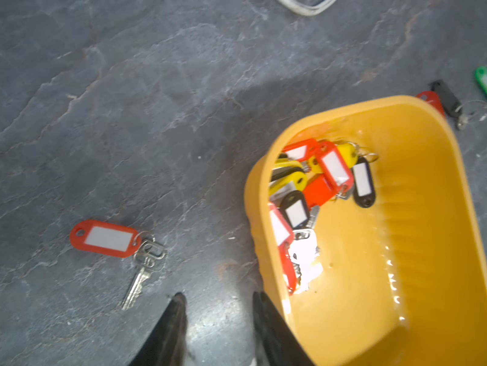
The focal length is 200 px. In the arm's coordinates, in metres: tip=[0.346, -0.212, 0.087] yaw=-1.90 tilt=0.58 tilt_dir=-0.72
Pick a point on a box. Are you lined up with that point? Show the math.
Box: at (402, 221)
Spot straight below the gripper: (196, 254)
Error right in the image ≈ 0.192 m
Error up in the image ≈ 0.021 m
Image right, in the arm's axes = (cos(yaw), sin(yaw)) = (cos(-1.90), sin(-1.90)) = (-0.323, -0.946)
Image up, in the arm's axes = (-sin(yaw), cos(yaw)) = (0.946, -0.323)
Move = error right · image right + error up · image up = 0.192 · (-0.323, -0.946) + 0.021 · (0.946, -0.323) = (-0.042, -0.188) m
New position = tip + move = (0.346, -0.212) + (-0.042, -0.188) = (0.304, -0.400) m
Length of the move = √((-0.042)² + (-0.188)²) = 0.193 m
Lined up (within 0.02 m)? 0.193 ≥ 0.02, so no
